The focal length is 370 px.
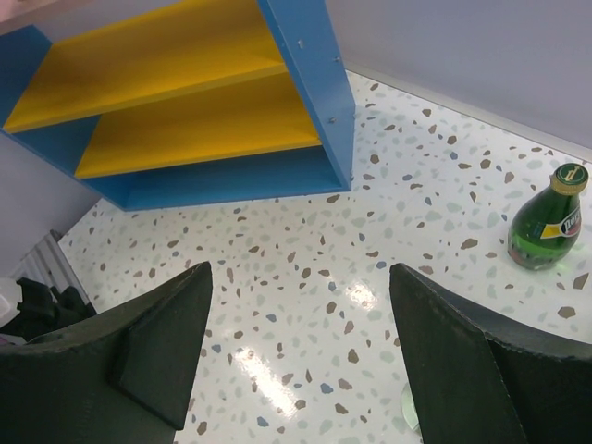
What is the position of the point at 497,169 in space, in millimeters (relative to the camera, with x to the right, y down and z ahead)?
(298, -89, 555)

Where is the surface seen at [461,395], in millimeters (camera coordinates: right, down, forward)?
(36, 38, 82)

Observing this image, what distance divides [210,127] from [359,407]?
0.483m

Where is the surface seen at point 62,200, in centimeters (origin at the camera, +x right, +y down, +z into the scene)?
(-55.8, -6.3, 83.4)

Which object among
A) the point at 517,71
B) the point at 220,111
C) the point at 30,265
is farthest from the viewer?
the point at 30,265

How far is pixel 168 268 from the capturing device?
686 millimetres

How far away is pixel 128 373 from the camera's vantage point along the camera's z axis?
7.8cm

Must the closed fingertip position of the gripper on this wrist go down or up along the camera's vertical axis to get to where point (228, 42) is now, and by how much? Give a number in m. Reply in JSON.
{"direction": "up", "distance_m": 0.252}

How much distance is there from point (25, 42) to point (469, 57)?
0.725 meters

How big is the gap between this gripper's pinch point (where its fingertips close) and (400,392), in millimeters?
393

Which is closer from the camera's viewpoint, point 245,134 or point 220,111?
point 245,134

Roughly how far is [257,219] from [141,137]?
26.2cm

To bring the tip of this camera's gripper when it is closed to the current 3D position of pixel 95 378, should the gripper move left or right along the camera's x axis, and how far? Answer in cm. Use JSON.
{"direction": "left", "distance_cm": 3.7}

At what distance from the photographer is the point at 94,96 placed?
20.35 inches

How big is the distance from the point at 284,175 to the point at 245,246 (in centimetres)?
15.2

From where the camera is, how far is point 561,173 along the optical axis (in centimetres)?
33.5

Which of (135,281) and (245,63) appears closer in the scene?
(245,63)

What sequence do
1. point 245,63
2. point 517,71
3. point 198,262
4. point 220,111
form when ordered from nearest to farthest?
point 245,63, point 517,71, point 220,111, point 198,262

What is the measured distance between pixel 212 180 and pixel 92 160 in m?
0.223

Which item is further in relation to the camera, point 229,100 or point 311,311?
point 229,100

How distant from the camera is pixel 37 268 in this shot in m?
0.812

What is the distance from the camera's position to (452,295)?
0.347 ft

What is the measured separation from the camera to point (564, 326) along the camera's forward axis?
0.437 metres

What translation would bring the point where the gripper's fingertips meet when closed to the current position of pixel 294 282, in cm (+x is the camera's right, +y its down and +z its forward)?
(-1.2, 7.0, 43.6)

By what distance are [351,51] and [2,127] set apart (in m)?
0.629

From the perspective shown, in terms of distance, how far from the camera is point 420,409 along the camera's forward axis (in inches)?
4.37

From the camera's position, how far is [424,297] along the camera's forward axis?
0.351 ft
